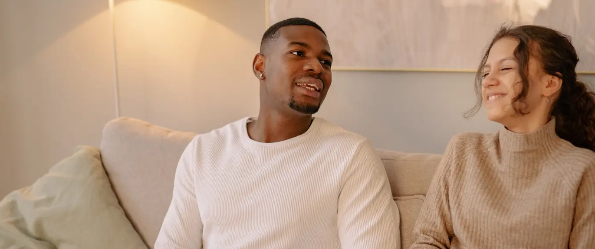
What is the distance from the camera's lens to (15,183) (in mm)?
2779

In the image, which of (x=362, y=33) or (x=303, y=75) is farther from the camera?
(x=362, y=33)

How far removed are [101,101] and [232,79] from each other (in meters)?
0.75

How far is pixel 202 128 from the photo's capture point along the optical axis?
2.45 m

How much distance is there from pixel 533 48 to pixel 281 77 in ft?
2.23

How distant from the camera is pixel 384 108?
197 centimetres

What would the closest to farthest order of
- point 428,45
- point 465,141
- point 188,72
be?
point 465,141 → point 428,45 → point 188,72

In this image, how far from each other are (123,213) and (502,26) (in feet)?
4.75

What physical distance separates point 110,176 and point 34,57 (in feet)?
3.39

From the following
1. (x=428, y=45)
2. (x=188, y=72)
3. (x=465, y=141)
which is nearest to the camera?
(x=465, y=141)

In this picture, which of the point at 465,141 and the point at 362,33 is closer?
the point at 465,141

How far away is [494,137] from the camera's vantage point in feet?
4.57

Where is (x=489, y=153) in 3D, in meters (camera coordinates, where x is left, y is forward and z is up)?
(-0.50, 1.37, -0.08)

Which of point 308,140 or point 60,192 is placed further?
point 60,192

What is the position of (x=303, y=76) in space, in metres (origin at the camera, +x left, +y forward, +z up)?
(-0.02, 1.54, 0.14)

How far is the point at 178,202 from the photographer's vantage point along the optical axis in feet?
5.38

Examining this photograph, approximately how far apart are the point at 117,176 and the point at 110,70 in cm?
78

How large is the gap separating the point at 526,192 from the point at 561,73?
1.00ft

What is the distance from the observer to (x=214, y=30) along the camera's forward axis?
232 centimetres

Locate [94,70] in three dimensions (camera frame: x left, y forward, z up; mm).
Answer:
(992, 2597, 263)

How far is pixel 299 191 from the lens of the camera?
57.9 inches

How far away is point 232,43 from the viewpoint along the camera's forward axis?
7.52ft

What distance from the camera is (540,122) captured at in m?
1.30
